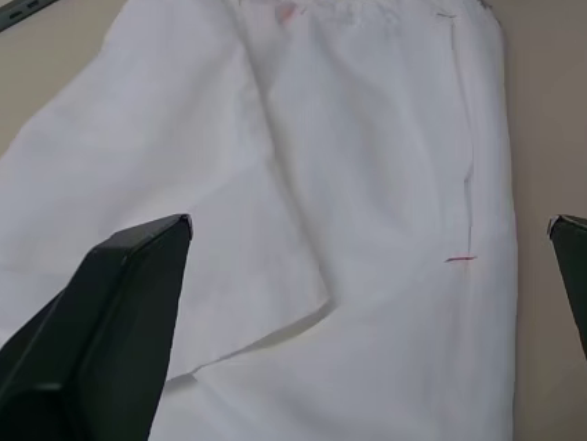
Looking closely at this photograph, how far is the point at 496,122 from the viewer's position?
0.238m

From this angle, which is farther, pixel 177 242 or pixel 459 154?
pixel 459 154

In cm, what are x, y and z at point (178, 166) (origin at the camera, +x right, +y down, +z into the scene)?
(-5.9, -2.8, 28.5)

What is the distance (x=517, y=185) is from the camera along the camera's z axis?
22.2 cm

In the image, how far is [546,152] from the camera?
8.83 inches

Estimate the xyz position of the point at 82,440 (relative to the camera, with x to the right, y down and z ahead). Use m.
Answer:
(-0.025, 0.026, 0.065)

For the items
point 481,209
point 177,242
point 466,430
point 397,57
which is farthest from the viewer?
point 397,57

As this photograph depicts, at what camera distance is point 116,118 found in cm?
31.2

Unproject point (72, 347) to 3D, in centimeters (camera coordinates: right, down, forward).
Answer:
(-2.5, 1.5, 6.4)

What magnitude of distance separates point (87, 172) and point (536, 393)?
0.246 metres

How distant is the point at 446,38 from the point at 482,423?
191 mm

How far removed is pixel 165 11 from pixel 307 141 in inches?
6.01

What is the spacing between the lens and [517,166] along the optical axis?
22.8 centimetres

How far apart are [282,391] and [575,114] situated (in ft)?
0.557

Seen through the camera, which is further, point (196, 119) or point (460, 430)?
point (196, 119)

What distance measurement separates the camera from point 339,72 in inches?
11.46

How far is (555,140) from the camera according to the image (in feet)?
0.742

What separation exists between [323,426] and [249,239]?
0.089 m

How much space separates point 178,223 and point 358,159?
0.543 ft

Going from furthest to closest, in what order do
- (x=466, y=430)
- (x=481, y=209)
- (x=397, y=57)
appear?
(x=397, y=57)
(x=481, y=209)
(x=466, y=430)

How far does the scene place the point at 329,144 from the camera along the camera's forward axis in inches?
10.42

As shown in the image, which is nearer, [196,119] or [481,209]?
[481,209]

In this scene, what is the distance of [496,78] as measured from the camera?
0.251 m
